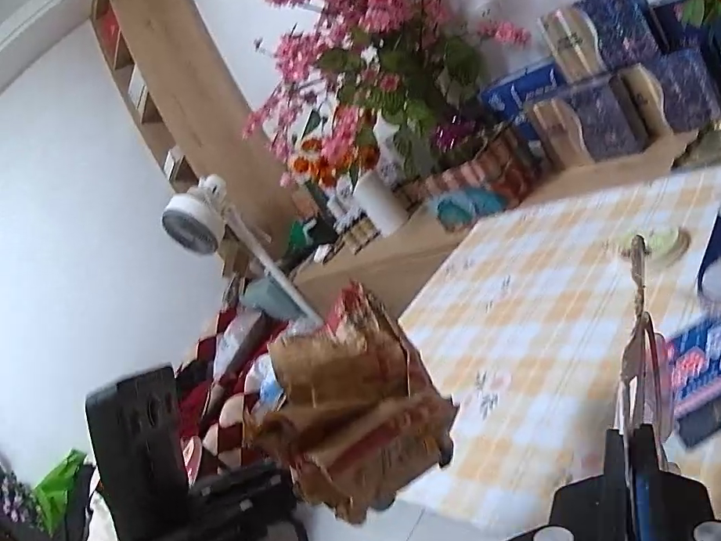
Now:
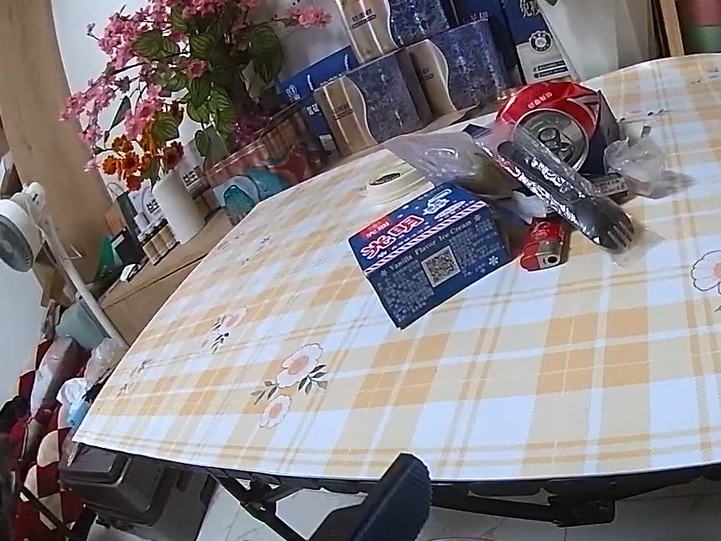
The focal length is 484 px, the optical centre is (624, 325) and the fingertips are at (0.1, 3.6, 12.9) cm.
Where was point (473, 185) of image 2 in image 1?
out of view
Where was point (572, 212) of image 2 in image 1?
out of view
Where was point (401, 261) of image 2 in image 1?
[698, 408]
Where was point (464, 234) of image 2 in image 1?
out of view
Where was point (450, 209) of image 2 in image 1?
out of view
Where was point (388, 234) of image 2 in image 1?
[678, 369]
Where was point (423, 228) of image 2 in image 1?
[711, 373]
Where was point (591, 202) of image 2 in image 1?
out of view
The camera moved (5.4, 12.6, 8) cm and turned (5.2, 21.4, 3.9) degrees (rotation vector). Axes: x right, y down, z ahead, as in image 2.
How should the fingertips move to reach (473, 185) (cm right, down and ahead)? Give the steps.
In image 1: out of view, so can't triangulate
Depth by eye ≈ 29.1 cm
Right of the camera ≈ -9.7 cm
Down from the camera ≈ -9.0 cm
From the fingertips = (right, down, depth) - fingertips = (-9.7, -9.0, 29.1) - (0.1, 3.6, 12.9) = (-9.8, -12.6, 16.2) cm
Would closing now pinch that exact spot? no
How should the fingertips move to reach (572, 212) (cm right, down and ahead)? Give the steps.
In image 1: out of view, so can't triangulate
Depth by eye ≈ 26.8 cm
Right of the camera ≈ -3.0 cm
Down from the camera ≈ -6.4 cm
From the fingertips = (right, down, depth) - fingertips = (-3.0, -6.4, 26.8) - (0.1, 3.6, 12.9) = (-3.1, -10.0, 13.9) cm
Would closing now pinch that exact spot? no
